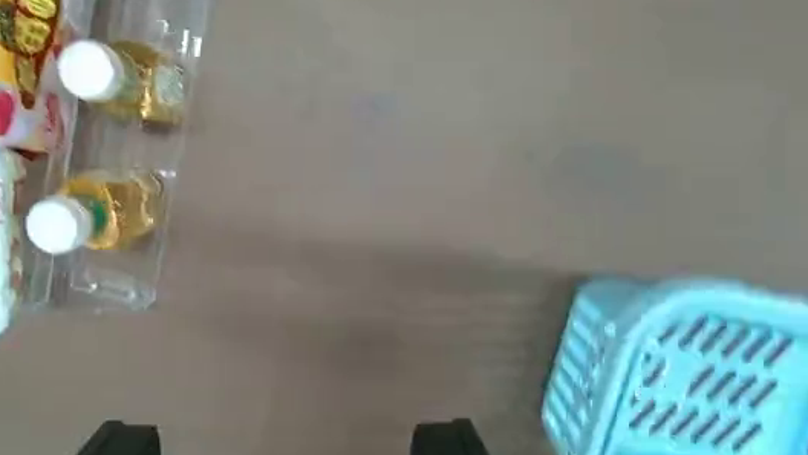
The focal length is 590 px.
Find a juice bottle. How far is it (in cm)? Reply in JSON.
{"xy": [100, 210], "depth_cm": 46.4}
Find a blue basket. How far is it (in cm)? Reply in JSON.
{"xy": [678, 400], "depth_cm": 60.1}
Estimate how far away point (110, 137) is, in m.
0.574
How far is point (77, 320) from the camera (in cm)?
60.7
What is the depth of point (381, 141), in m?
0.567
